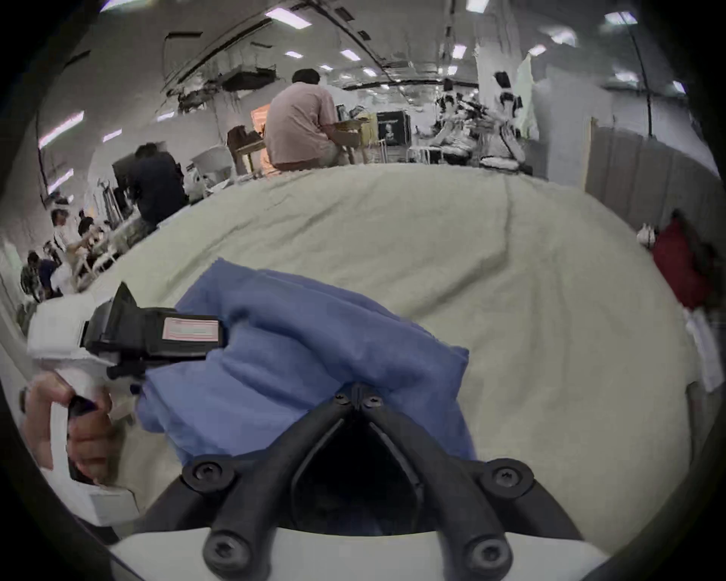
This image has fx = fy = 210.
How far is point [441, 186] from where the picture was taken in mm?
=> By my estimate, point [441, 186] is 464 mm from the camera.
What's the spatial distance between point [365, 389] and point [388, 297] in mm?
=> The vector from point [365, 389] to point [388, 297] has a length of 102 mm.
In this picture, how far from the camera is point [243, 298] in mm?
=> Seen from the camera, point [243, 298] lies at a depth of 134 mm.
Work out how far point [481, 166] is from the camera's viewpoint. Answer in mm.
=> The estimated depth of point [481, 166] from the camera is 2142 mm.
Point [388, 297]: more than 80 mm from the lens or not?
=> yes
Work out whether point [511, 260] or point [269, 150] is the more distant one.
=> Between point [511, 260] and point [269, 150], the object deeper in the scene is point [269, 150].
